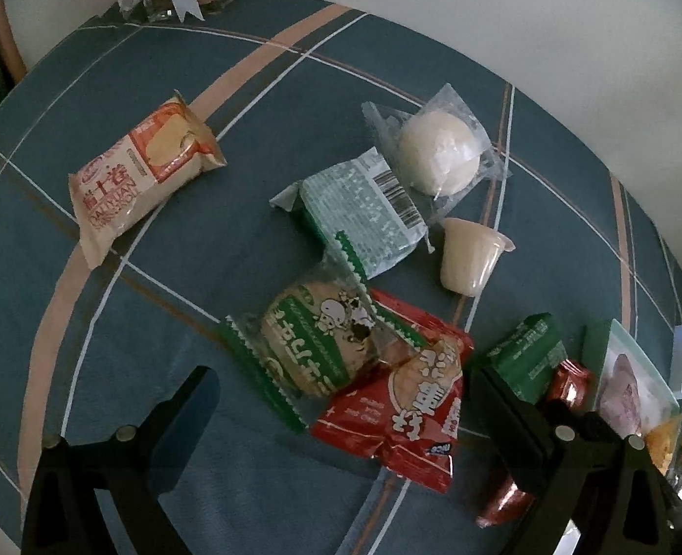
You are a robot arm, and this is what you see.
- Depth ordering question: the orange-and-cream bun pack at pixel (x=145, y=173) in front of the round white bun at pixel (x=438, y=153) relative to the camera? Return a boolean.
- True
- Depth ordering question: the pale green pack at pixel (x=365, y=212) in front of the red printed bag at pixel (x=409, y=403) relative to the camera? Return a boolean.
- False
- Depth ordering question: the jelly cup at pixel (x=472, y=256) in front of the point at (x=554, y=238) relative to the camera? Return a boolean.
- True
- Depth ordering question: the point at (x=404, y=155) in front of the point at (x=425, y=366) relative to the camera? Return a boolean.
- False
